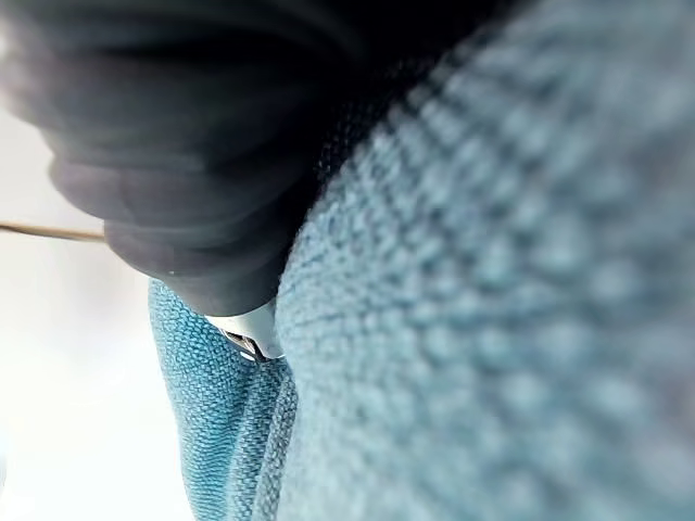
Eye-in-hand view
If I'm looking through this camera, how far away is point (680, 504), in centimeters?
Point (680, 504) sits about 5.0 cm away.
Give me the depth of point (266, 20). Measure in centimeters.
Close to 4.4 cm.
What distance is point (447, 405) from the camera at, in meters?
The depth is 0.068 m.
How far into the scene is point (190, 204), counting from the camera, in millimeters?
It's roughly 65 mm from the lens.
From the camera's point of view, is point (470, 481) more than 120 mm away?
no
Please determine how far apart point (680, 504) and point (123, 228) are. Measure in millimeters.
My estimate is 115 mm.
